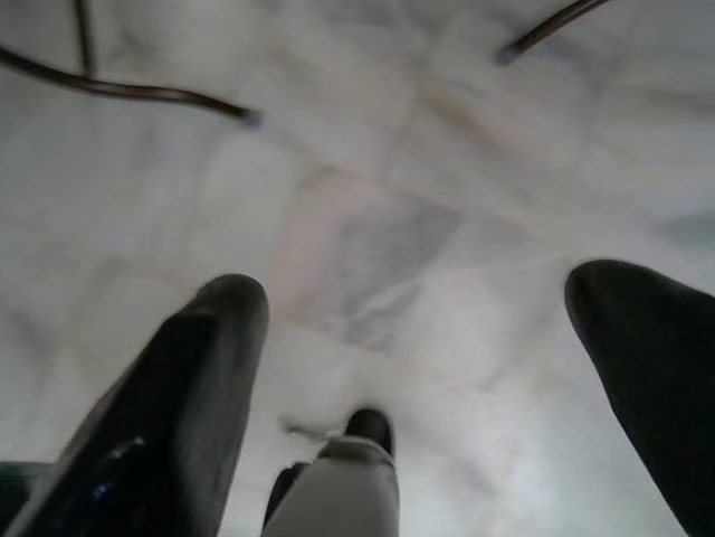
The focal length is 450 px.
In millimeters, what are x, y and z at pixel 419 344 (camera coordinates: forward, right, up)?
(629, 87, -109)

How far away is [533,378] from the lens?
613 millimetres

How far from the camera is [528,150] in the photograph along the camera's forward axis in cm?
76.4

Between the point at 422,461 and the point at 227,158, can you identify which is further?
the point at 227,158

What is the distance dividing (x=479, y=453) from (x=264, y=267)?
395 millimetres

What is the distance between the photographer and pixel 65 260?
759 millimetres

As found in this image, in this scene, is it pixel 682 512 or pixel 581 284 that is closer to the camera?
pixel 682 512

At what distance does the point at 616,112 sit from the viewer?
0.793 meters

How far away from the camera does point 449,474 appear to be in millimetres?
583

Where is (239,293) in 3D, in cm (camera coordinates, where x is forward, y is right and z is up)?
(9.1, -2.4, -0.6)

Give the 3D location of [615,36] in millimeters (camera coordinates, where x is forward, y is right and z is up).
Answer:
(818, 470, 418)

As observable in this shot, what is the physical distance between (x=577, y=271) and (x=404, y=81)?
0.765 m

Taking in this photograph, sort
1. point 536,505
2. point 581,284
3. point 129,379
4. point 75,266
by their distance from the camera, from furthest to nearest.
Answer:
1. point 75,266
2. point 536,505
3. point 581,284
4. point 129,379

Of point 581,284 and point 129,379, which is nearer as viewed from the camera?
point 129,379

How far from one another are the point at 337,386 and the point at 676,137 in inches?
28.73

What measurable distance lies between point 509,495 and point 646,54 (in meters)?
0.790

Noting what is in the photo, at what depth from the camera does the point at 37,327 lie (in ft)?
2.415

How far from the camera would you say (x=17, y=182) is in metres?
0.787

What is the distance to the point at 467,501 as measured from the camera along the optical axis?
576 mm

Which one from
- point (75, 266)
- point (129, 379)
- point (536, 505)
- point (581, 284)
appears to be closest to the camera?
point (129, 379)

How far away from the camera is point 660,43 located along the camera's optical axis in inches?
32.30

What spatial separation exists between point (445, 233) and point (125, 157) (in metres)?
0.561

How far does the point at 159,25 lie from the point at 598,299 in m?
0.940
